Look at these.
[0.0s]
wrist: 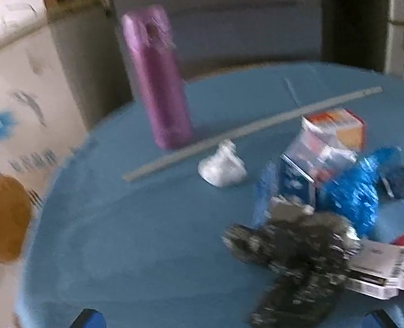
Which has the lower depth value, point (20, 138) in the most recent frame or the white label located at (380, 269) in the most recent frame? The white label located at (380, 269) in the most recent frame is the nearer one.
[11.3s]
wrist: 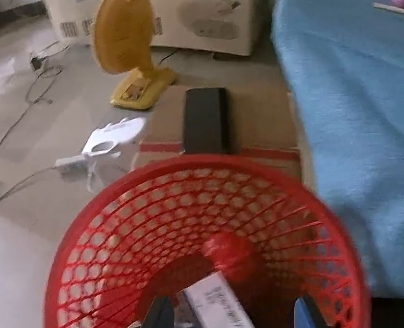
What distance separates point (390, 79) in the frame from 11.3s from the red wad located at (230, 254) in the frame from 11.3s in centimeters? Approximately 22.8 centimetres.
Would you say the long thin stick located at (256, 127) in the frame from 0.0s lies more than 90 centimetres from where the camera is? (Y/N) N
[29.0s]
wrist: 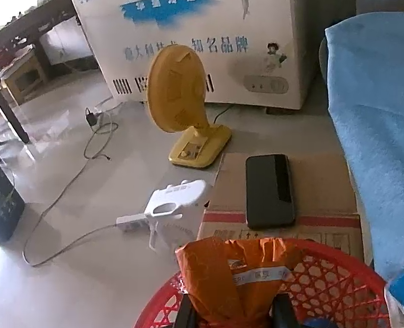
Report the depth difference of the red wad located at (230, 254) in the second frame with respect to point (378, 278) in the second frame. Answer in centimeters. Close to 7.8 centimetres.
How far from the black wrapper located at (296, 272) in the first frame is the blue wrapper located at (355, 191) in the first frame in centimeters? Roughly 11.3 centimetres in a straight line.
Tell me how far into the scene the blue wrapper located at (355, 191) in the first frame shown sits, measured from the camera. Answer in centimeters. It's about 27.5 centimetres away.
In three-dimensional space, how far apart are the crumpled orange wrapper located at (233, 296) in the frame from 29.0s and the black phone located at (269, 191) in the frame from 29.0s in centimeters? Roughly 36.5 centimetres in a straight line.
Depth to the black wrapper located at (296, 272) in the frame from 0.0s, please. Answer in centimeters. Maybe 22.2 centimetres.
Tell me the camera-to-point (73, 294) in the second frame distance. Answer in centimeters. Close to 21.1 centimetres.
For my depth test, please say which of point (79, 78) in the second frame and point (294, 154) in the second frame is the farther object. The farther one is point (79, 78) in the second frame.
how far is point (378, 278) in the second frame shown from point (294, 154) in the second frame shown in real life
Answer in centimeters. I get 24.4 centimetres.
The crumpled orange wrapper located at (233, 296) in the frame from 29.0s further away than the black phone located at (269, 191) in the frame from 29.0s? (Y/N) N
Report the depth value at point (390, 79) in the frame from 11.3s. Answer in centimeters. 23.7 centimetres from the camera.
